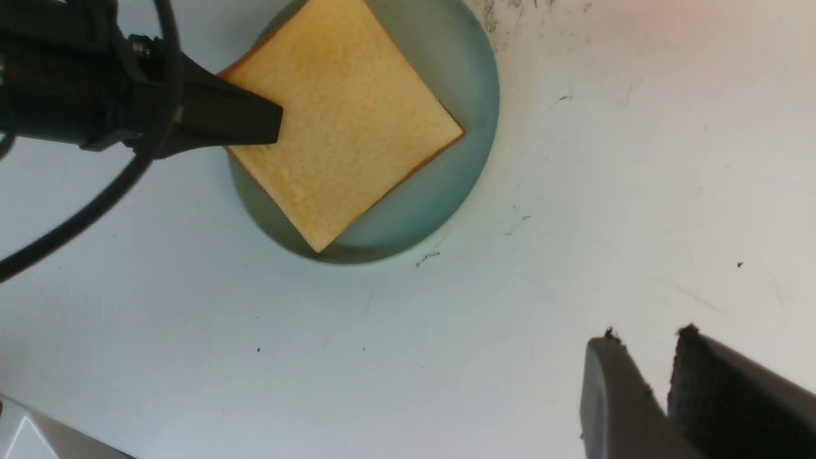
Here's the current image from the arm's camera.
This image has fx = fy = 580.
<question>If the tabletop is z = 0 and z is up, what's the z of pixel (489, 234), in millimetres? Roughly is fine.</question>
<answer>0 millimeters</answer>
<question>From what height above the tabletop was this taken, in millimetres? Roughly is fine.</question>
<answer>327 millimeters</answer>
